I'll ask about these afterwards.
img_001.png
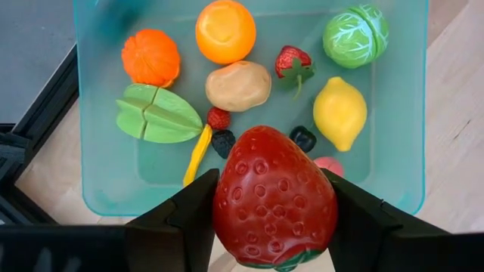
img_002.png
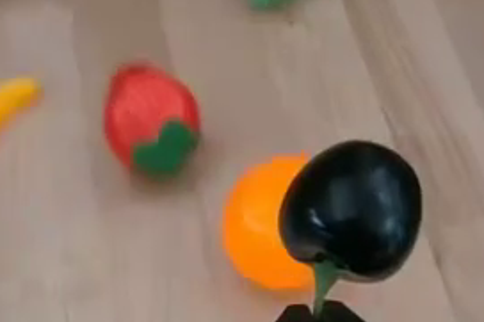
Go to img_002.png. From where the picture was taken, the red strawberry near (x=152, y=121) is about 232 millimeters away.
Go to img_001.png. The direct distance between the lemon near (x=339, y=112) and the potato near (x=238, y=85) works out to 86 millimeters.
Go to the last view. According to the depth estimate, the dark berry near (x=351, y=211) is 98 millimeters from the camera.
